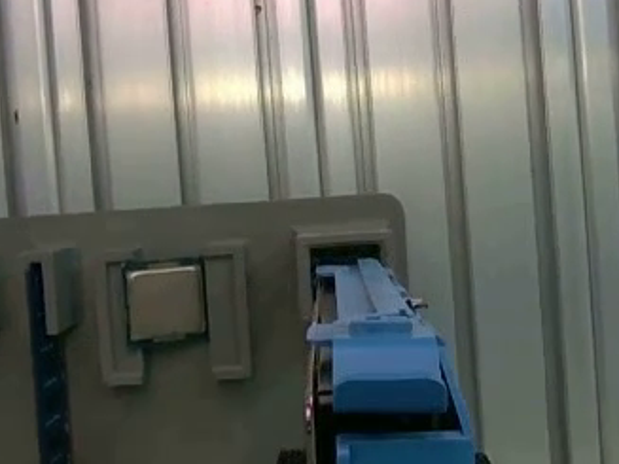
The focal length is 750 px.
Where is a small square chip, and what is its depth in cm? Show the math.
Pixel: (167, 298)
Edge pixels: (162, 263), (168, 339)
Apparent size = sqrt((168 - 162)^2 + (339 - 263)^2) = 76 px
True size ≈ 3.3 cm
Distance from the camera = focal length * true size / apparent size = 750 * 3.3 / 76 = 32.6 cm
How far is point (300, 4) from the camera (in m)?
0.341
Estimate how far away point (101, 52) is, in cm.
34.1
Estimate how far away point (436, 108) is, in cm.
34.2
